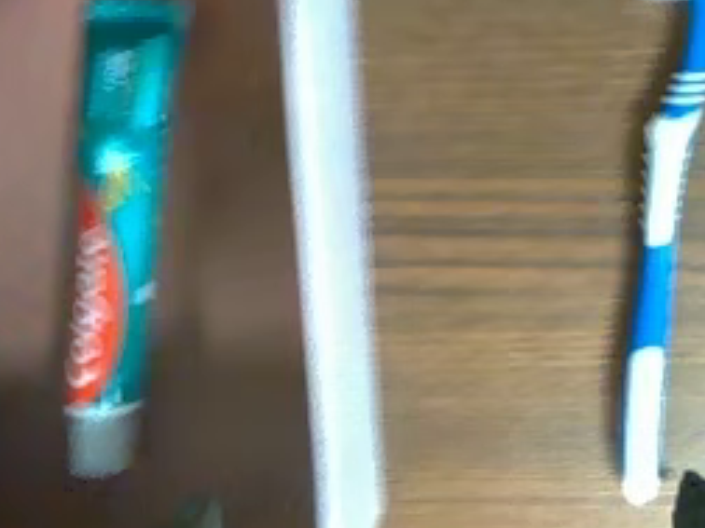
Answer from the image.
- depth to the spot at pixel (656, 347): 27 centimetres.
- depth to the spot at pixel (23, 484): 31 centimetres.
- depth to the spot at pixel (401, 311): 29 centimetres.
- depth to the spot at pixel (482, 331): 28 centimetres.
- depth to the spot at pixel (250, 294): 29 centimetres.
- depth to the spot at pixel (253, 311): 29 centimetres.
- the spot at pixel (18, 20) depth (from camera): 29 centimetres.
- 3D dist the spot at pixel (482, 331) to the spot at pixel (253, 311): 7 centimetres.
